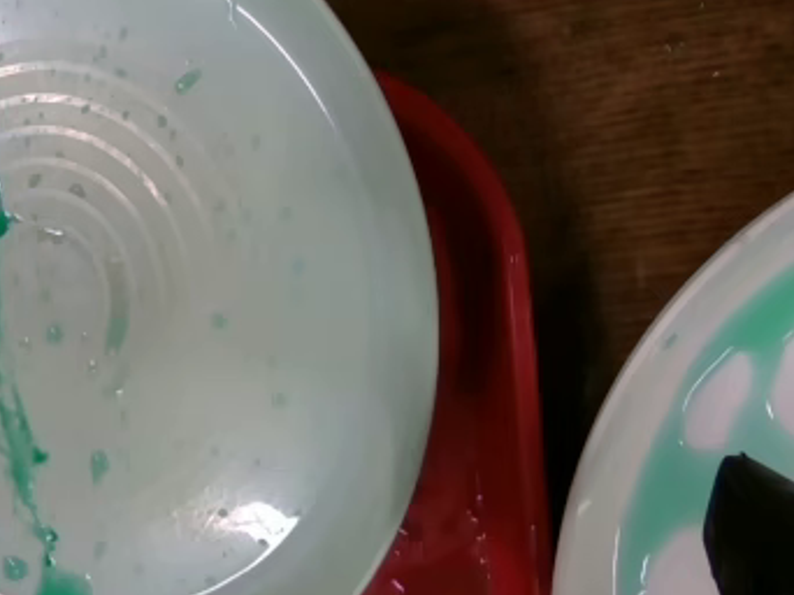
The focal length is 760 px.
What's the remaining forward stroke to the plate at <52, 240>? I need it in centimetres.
7.7
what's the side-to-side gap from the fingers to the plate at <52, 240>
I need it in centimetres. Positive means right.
-6.6
